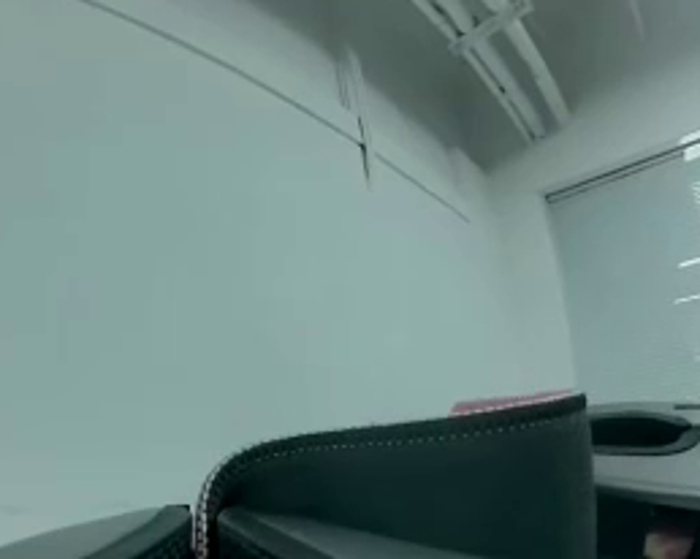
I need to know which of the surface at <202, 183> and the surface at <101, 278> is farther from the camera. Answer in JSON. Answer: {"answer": "surface at <202, 183>"}
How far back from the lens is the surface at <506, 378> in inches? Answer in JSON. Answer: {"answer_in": 76.5}
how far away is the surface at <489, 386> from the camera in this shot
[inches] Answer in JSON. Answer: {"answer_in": 69.7}
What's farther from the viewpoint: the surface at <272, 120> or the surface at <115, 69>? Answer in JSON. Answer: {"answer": "surface at <272, 120>"}
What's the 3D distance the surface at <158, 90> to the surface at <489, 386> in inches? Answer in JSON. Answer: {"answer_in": 64.4}
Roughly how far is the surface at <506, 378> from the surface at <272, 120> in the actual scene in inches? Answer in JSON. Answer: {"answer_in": 60.4}
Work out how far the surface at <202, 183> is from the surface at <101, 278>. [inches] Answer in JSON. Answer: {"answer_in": 12.7}
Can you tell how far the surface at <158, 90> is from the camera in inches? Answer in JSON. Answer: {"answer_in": 31.1}
